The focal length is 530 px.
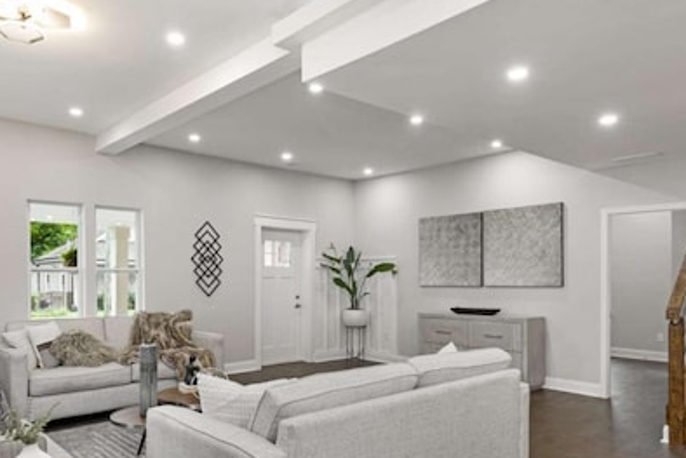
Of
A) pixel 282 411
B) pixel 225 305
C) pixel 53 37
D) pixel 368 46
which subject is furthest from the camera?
pixel 225 305

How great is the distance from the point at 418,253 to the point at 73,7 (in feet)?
18.4

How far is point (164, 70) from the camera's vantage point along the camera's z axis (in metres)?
4.09

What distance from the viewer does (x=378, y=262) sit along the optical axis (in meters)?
8.30

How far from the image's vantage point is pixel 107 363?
16.2 feet

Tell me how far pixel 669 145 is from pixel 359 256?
4.53 m

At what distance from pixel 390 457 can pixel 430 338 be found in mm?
4748

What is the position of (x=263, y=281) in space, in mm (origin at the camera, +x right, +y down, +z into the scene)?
(-1152, 760, 7530)

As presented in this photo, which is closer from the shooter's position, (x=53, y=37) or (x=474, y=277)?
(x=53, y=37)

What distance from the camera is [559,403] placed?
558 cm

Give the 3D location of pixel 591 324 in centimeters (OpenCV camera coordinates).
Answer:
(270, 107, 603)

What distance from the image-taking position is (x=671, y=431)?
4.30 meters

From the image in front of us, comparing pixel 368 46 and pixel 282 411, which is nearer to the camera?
pixel 282 411

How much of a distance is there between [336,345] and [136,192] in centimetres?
396

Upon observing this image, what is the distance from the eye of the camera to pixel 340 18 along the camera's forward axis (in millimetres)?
3030

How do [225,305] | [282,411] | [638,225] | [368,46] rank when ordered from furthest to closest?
[638,225] > [225,305] > [368,46] > [282,411]

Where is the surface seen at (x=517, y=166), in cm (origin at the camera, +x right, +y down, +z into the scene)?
(213, -75, 684)

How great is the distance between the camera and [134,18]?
327cm

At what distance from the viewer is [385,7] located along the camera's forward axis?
2.86m

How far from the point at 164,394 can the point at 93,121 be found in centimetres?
300

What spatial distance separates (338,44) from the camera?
309 centimetres

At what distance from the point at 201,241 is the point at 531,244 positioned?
4.07 meters

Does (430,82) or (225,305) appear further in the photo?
(225,305)
